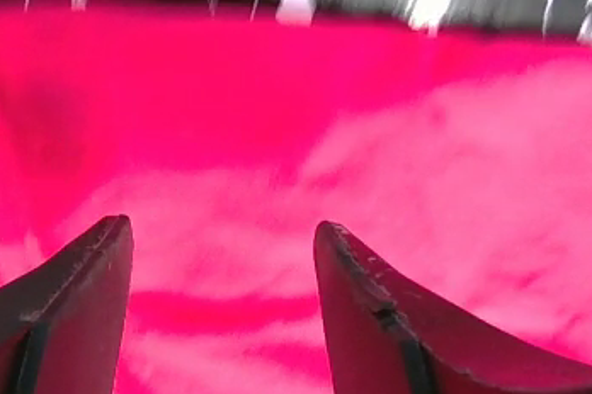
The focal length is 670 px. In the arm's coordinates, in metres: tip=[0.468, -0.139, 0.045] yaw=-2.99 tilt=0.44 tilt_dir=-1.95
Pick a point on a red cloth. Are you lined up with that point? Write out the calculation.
Red cloth: pixel (577, 192)
Where the gripper would land: (195, 164)
Offset right in the image ≈ 0.122 m
Offset up in the image ≈ -0.023 m
Image right, in the arm's axes = (cos(yaw), sin(yaw)) = (cos(-2.99), sin(-2.99)) = (-0.989, -0.151)
Image up, in the arm's axes = (-sin(yaw), cos(yaw)) = (0.151, -0.989)
Move = offset right × image right + offset up × image up = 0.122 × (-0.989, -0.151) + (-0.023) × (0.151, -0.989) = (-0.124, 0.004) m
Goal = tip + move = (0.468, -0.139) + (-0.124, 0.004) = (0.344, -0.135) m
Distance to move = √((-0.124)² + 0.004²) = 0.124 m
Lined up (within 0.02 m)? 0.124 ≥ 0.02, so no
